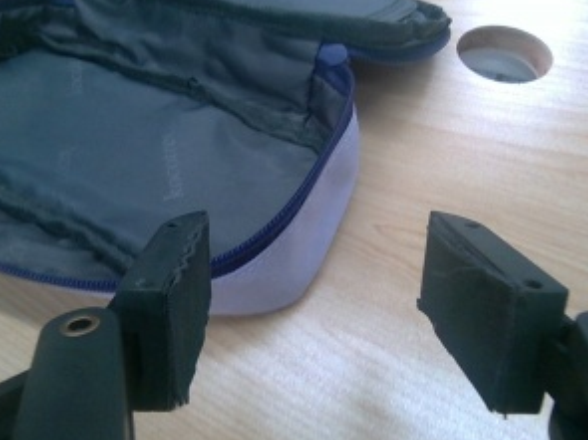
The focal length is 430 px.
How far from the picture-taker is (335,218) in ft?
0.556

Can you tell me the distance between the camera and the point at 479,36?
0.836 ft

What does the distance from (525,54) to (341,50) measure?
13.1 cm

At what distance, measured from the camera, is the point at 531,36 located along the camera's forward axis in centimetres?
24.9

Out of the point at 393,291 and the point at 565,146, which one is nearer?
the point at 393,291

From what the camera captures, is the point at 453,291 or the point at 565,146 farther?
the point at 565,146

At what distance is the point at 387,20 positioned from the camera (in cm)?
18.3

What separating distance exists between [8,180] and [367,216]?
0.157m

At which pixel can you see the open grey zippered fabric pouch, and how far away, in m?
[108, 168], 0.194 m

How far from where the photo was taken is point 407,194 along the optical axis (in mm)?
191

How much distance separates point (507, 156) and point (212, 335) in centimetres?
15.3

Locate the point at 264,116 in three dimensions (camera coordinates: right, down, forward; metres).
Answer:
(-0.014, -0.050, 0.208)

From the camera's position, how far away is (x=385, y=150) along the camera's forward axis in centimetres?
20.5

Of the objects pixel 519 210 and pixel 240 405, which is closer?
pixel 240 405

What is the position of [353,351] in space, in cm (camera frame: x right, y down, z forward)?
(2.1, 4.7, 15.5)

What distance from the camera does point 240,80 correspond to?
0.704 feet

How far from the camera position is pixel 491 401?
77mm

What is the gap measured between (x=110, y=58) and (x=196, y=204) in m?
0.110
